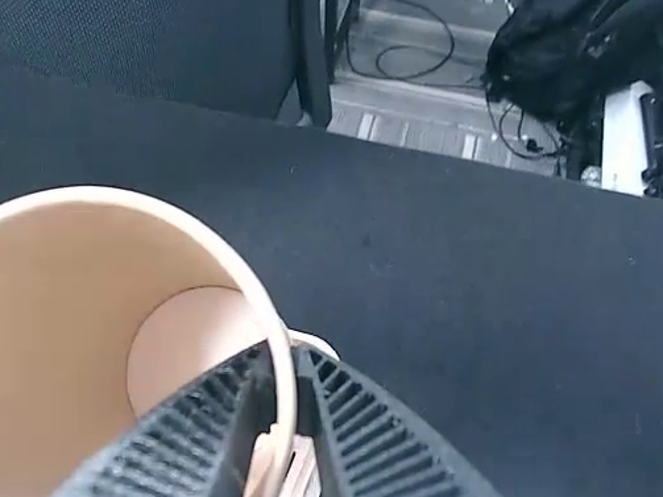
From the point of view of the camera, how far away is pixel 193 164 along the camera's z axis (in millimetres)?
411

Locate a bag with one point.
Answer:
(600, 28)

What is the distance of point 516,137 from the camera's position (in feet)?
4.392

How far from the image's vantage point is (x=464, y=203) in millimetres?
397

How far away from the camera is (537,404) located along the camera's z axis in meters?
0.344

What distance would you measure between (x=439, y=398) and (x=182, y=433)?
26.9 cm

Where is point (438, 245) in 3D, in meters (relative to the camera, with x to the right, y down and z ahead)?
(0.068, -0.002, 0.385)

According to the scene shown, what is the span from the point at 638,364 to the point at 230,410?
12.53 inches

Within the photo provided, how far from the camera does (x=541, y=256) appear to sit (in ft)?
1.250

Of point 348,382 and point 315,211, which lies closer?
point 348,382

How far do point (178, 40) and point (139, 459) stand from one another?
0.510 m

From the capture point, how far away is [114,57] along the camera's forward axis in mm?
523

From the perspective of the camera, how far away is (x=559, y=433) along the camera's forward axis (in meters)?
0.338

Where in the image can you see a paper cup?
[61,332]

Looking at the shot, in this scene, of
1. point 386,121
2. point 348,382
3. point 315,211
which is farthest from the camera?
point 386,121

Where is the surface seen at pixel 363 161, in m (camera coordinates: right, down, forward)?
(0.022, -0.060, 0.412)

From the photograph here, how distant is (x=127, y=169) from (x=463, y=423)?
27.4 cm

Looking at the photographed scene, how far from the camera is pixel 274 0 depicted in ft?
1.930

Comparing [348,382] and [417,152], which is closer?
[348,382]
